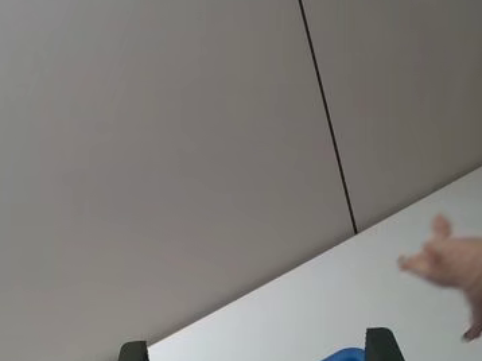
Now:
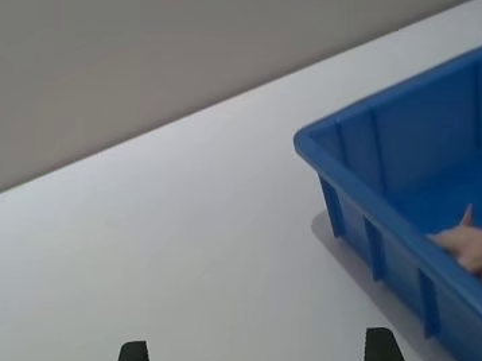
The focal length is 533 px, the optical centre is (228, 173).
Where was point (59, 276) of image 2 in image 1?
out of view
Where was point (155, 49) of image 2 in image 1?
[7, 342]
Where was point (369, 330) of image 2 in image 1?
on the gripper
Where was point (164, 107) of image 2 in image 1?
out of view
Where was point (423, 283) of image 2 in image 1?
out of view
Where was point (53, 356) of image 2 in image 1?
out of view
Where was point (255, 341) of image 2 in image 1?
out of view
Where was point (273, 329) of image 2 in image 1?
out of view
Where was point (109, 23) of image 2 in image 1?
out of view
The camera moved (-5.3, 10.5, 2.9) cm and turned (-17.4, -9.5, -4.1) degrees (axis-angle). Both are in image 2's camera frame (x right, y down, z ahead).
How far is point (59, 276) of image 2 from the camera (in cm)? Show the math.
Same point in image 1: out of view, so can't triangulate
Depth by eye ≈ 36.9 cm
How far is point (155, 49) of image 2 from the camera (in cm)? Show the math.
Same point in image 1: (7, 342)
Lens distortion: small
With the camera's turn undone = (7, 342) rotated by (17.4, 9.5, 4.1) degrees = (107, 159)
Disparity in y = 159 - 49 = 110 px
Pixels from centre = 159 - 173 = -14 px
Depth = (focal length × move down - pixels from centre × move ahead) / disparity = (533 × 10.5 - (-14) × 2.9) / 110 = (5596.5 - (-40.6)) / 110 = 5637.1 / 110 = 51.2 cm
